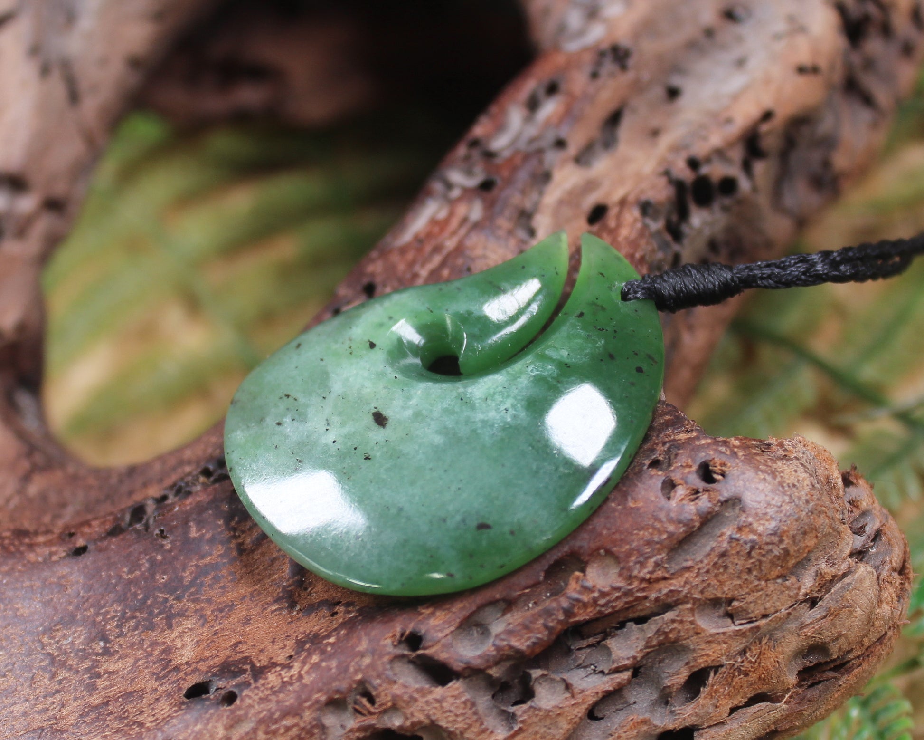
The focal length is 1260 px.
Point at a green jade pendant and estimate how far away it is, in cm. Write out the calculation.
Position in the image: (450, 437)
Edges: (250, 511), (661, 333)
Size in the image = √((661 - 250)² + (511 - 333)²) = 448 px
Real size ≈ 4.1 cm
Distance = focal length × real size / size in the image = 1260 × 4.1 / 448 = 11.5 cm
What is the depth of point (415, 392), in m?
0.118
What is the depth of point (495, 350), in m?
0.123
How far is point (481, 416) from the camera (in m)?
0.115
